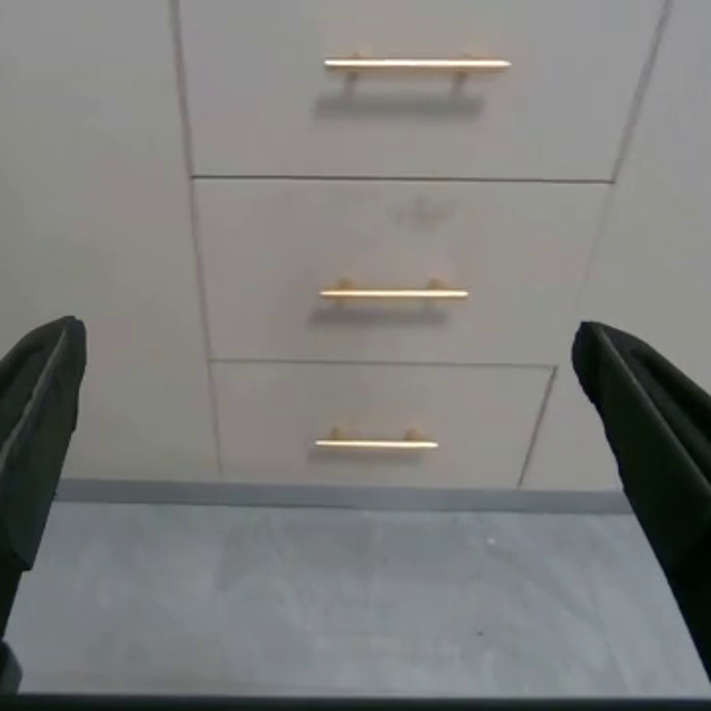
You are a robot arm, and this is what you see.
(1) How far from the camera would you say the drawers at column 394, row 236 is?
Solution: 24.9 inches.
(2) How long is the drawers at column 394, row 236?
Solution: 15.0 inches.
